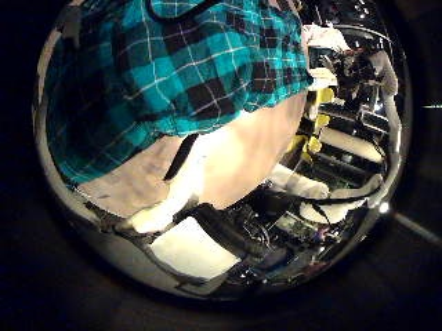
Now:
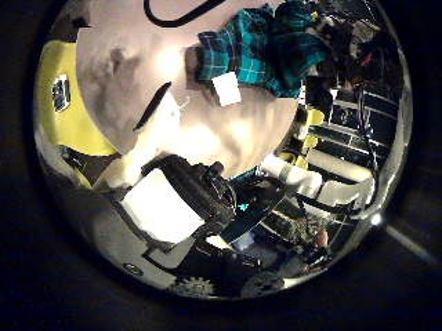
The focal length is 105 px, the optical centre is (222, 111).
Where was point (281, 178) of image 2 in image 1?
[286, 190]
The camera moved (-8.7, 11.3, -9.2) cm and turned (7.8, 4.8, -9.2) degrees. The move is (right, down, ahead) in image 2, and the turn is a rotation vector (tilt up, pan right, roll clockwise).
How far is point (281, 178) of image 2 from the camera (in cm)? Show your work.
Match in image 1: (286, 190)
Lens distortion: too large to triangulate
Estimated depth ≈ 39.6 cm
